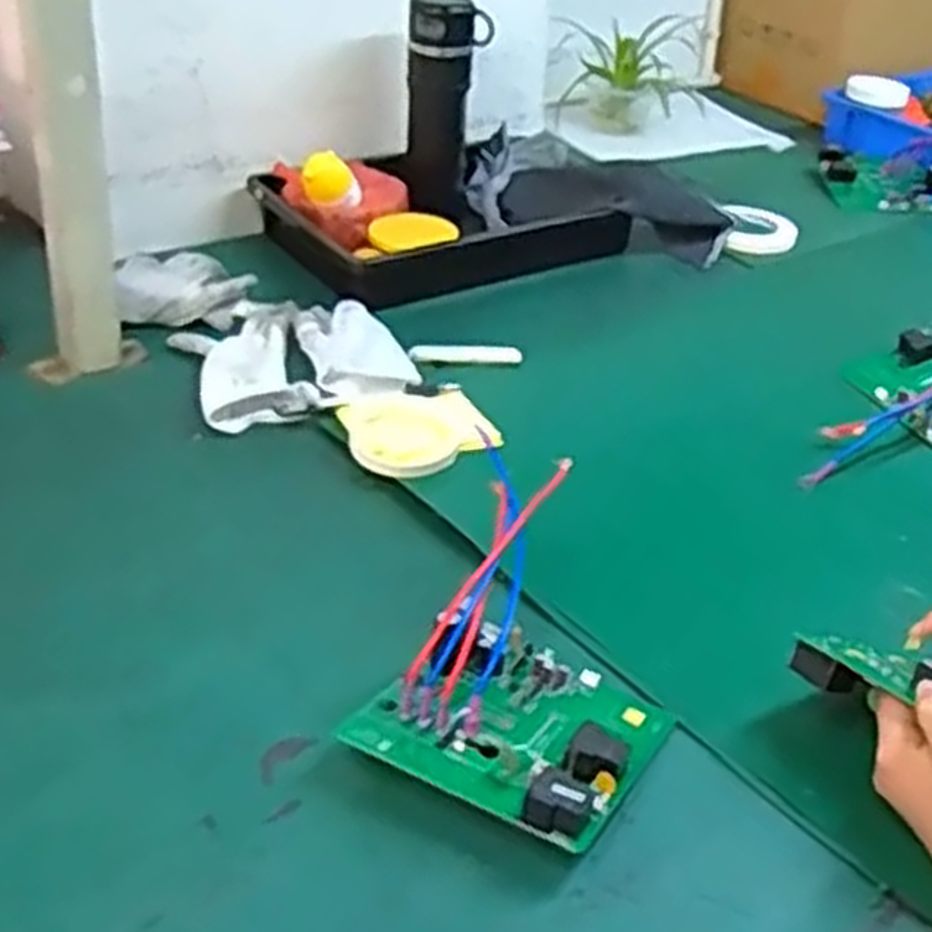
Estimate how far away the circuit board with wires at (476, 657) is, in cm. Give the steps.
Endpoints: (572, 463), (404, 775)
True size ≈ 20.8 cm
Size in the image = √((572 − 404)² + (775 − 463)²) = 354 px
Focal length ≈ 1180 px
Distance = focal length × true size / size in the image = 1180 × 20.8 / 354 = 69.3 cm
